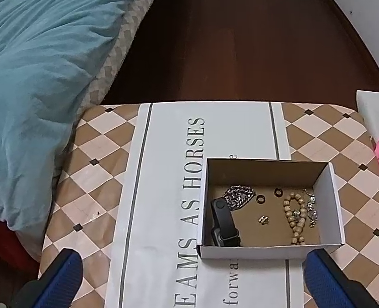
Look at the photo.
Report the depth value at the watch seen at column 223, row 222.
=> 0.334 m
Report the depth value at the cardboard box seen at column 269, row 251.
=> 0.311 m
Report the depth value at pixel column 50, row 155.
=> 0.410 m
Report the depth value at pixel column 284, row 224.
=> 0.377 m
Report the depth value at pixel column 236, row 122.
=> 0.489 m
